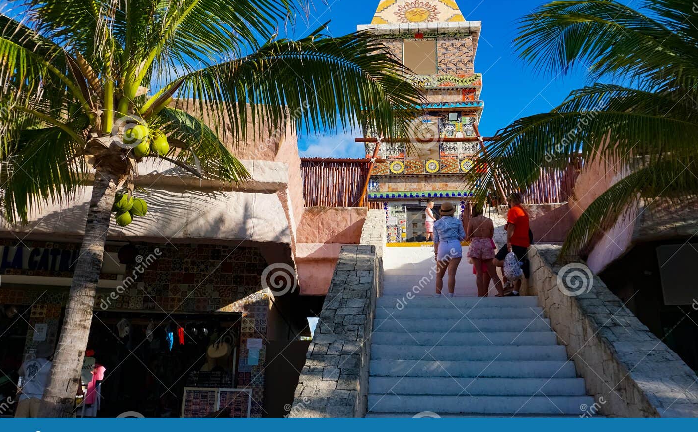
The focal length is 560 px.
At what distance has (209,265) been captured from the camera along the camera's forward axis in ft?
32.6

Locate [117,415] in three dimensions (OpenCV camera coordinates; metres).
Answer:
(-3.94, 3.39, 9.59)

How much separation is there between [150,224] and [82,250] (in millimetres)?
3428

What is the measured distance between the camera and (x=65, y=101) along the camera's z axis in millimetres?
5783

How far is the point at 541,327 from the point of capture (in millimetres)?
6530

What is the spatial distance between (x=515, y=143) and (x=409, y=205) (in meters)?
12.2

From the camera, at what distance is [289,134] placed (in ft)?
32.6

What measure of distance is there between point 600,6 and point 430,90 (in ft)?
48.5

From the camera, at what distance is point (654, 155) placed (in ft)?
21.6

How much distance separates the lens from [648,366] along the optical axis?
4.81m

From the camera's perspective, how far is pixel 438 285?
27.1 ft

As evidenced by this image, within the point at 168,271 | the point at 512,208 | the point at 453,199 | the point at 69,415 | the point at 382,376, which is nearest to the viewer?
the point at 69,415

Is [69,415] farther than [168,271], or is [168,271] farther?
[168,271]

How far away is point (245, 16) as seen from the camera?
210 inches

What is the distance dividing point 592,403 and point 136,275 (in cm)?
744

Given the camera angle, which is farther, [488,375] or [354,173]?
[354,173]

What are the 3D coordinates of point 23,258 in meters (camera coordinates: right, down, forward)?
(-5.29, 0.70, 9.19)

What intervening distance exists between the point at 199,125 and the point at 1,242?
16.9 ft

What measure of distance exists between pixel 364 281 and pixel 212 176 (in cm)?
238

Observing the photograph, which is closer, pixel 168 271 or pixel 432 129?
pixel 168 271

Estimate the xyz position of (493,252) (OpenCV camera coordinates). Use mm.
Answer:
(2029, 514, 7913)

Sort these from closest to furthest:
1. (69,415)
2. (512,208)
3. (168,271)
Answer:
(69,415) < (512,208) < (168,271)

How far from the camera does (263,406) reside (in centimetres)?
924
